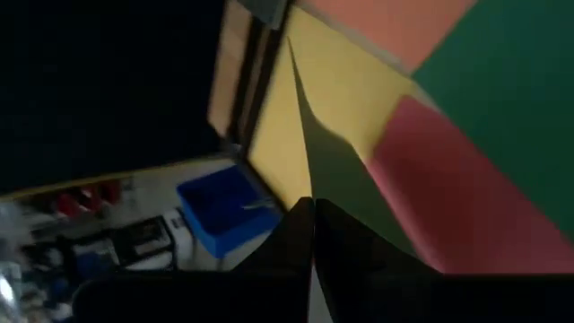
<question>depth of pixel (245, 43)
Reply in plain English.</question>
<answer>0.52 meters, roughly.</answer>
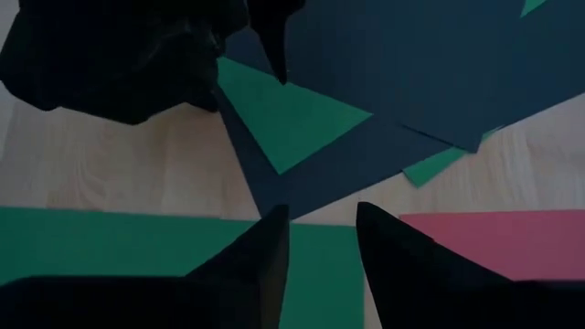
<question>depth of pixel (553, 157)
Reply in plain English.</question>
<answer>0.20 meters, roughly.</answer>
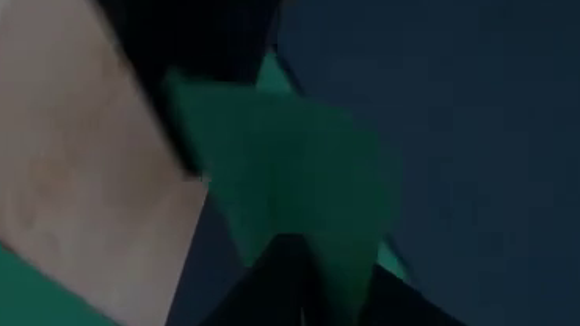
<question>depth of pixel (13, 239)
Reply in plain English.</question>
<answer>0.19 meters, roughly.</answer>
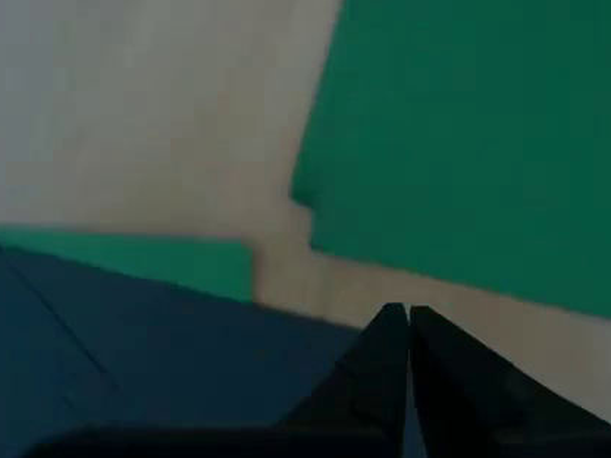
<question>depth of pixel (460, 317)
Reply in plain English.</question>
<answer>0.14 meters, roughly.</answer>
